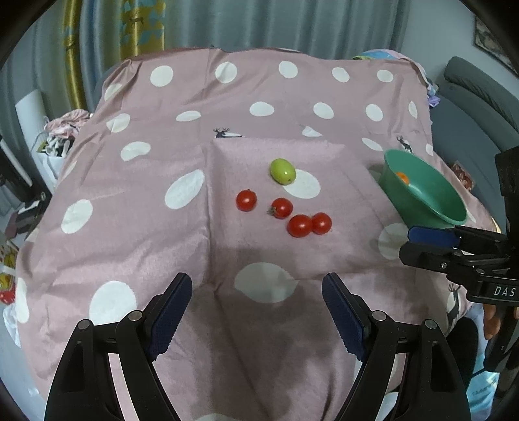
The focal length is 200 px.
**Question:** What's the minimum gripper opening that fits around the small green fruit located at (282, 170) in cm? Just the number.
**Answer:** 4.6

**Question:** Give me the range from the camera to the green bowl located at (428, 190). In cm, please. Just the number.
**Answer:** 32.6

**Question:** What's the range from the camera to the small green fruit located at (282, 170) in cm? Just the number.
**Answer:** 29.8

